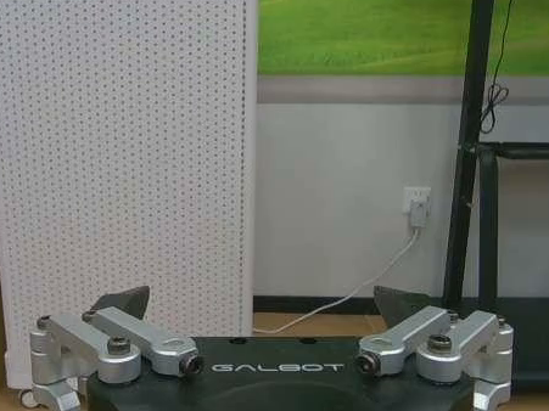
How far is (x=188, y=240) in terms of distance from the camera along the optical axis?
1.005 meters

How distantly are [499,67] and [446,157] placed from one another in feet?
1.003

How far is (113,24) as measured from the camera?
2.930 feet

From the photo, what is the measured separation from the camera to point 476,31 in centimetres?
130.2

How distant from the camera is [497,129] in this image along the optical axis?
1.510m

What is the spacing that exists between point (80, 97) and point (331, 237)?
924 mm

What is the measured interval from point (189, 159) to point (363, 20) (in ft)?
2.535

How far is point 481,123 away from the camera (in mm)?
1359

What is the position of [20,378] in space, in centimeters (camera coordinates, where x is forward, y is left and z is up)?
(106.7, 58.5, -40.0)

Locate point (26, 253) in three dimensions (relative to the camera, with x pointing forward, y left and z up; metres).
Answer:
(0.997, 0.537, -0.104)

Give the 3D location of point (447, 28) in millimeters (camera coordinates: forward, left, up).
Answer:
(1426, -509, 525)

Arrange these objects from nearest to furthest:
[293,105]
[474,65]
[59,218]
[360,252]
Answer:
1. [59,218]
2. [474,65]
3. [293,105]
4. [360,252]

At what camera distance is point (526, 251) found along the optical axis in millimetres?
1610

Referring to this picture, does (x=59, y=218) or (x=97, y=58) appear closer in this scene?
(x=97, y=58)

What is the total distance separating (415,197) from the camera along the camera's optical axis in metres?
1.544

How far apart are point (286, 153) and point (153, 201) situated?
614 mm

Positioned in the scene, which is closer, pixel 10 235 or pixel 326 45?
pixel 10 235

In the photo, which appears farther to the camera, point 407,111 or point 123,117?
point 407,111

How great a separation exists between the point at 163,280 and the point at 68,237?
0.222 m

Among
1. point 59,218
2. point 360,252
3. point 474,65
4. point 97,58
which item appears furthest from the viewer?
point 360,252

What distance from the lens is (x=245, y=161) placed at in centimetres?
96.8

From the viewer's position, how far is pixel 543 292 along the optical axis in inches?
64.80

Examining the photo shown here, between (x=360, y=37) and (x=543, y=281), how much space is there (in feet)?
3.277
